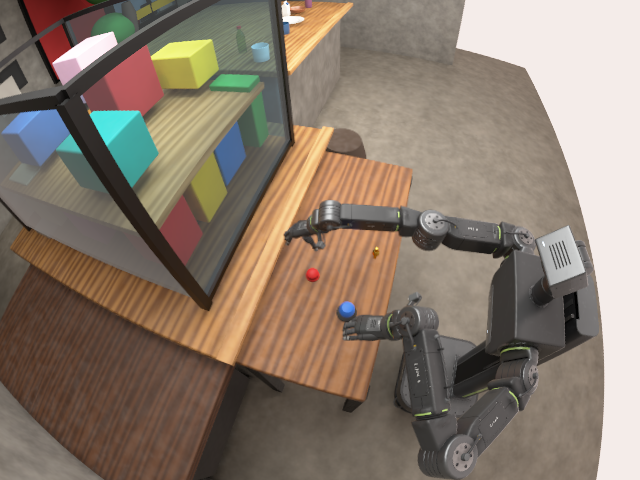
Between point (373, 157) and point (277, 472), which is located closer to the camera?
point (277, 472)

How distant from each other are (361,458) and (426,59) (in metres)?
4.86

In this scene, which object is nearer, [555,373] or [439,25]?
[555,373]

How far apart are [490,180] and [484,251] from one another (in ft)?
7.02

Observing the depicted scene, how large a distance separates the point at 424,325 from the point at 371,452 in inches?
54.16

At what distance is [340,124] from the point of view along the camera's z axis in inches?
122.26

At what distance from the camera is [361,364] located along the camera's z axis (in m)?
1.01

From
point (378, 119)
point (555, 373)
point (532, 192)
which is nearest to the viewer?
point (555, 373)

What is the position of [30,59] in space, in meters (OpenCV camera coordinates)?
(-3.415, -2.129, 2.246)

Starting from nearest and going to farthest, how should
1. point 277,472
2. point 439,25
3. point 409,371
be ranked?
1. point 409,371
2. point 277,472
3. point 439,25

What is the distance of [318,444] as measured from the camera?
5.088 feet

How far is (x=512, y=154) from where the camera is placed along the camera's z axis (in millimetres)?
2856

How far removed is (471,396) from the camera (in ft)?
4.71

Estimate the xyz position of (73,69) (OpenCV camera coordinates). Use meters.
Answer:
(-1.177, -0.814, 1.061)

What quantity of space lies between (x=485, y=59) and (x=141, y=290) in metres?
5.63

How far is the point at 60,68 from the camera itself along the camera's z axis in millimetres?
1064

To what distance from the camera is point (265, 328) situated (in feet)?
3.59

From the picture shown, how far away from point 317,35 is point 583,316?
2519mm

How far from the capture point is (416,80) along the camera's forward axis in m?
3.67

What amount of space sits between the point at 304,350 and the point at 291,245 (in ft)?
1.42

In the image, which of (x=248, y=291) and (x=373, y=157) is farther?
(x=373, y=157)

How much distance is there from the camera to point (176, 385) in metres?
0.98

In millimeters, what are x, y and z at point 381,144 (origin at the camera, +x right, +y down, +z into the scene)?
(582, -904, 2914)
